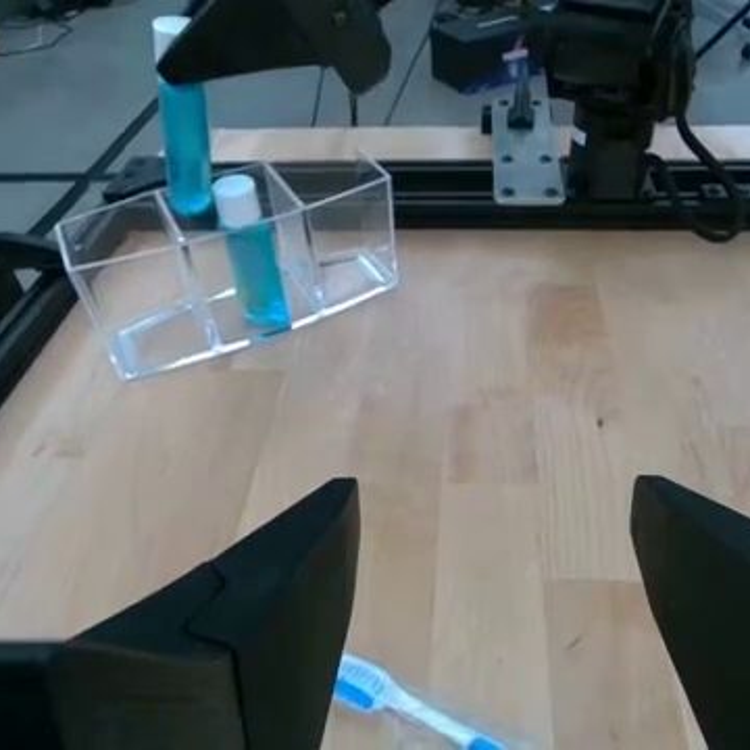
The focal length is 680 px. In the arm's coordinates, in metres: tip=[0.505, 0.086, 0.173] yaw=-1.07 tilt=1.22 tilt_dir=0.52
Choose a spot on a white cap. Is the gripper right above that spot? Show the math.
White cap: at (232, 188)
Going straight down, the gripper lands: below the image
Gap right in the image ≈ -0.119 m
Gap up in the image ≈ 0.267 m
Image right, in the arm's axes = (cos(yaw), sin(yaw)) = (cos(-1.07), sin(-1.07)) = (0.480, -0.877)
Image up, in the arm's axes = (-sin(yaw), cos(yaw)) = (0.877, 0.480)
Move = gap right · image right + gap up · image up = -0.119 · (0.480, -0.877) + 0.267 · (0.877, 0.480) = (0.177, 0.233) m
New position = tip + move = (0.505, 0.086) + (0.177, 0.233) = (0.682, 0.319) m
Distance to move = √(0.177² + 0.233²) = 0.293 m
Lined up (within 0.02 m)? 0.293 ≥ 0.02, so no
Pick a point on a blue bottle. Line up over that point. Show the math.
Blue bottle: at (251, 238)
Going straight down, the gripper lands: below the image
Gap right in the image ≈ -0.114 m
Gap up in the image ≈ 0.262 m
Image right, in the arm's axes = (cos(yaw), sin(yaw)) = (cos(-1.07), sin(-1.07)) = (0.480, -0.877)
Image up, in the arm's axes = (-sin(yaw), cos(yaw)) = (0.877, 0.480)
Move = gap right · image right + gap up · image up = -0.114 · (0.480, -0.877) + 0.262 · (0.877, 0.480) = (0.175, 0.226) m
New position = tip + move = (0.505, 0.086) + (0.175, 0.226) = (0.680, 0.312) m
Distance to move = √(0.175² + 0.226²) = 0.286 m
Lined up before moving (within 0.02 m)? 0.286 ≥ 0.02, so no
